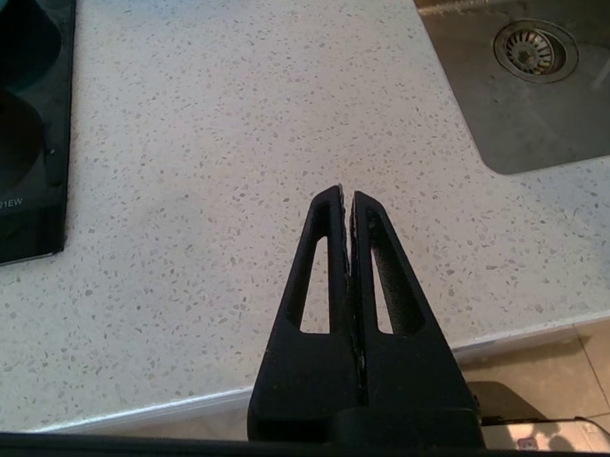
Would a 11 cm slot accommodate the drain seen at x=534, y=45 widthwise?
yes
